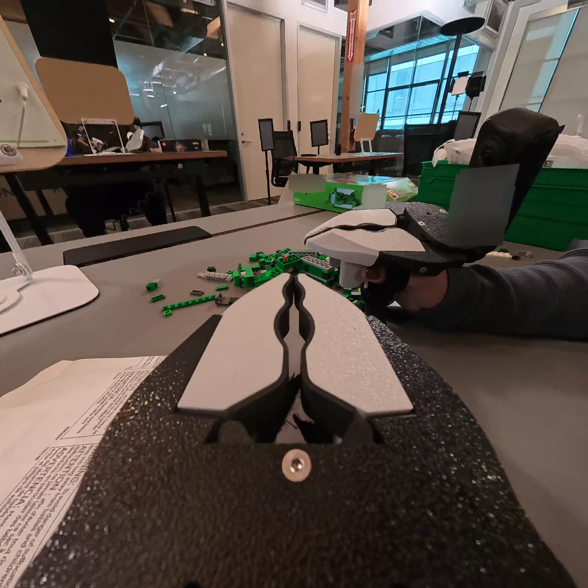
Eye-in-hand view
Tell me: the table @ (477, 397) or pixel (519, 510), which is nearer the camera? The closer one is pixel (519, 510).
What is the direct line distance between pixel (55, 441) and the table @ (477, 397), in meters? roughly 0.278 m
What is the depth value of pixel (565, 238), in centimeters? I'd estimate 41.7 cm.
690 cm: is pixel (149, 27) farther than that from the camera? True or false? False.
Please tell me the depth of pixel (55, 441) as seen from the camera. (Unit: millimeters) That's 137 mm.
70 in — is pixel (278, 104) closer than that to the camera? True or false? False.
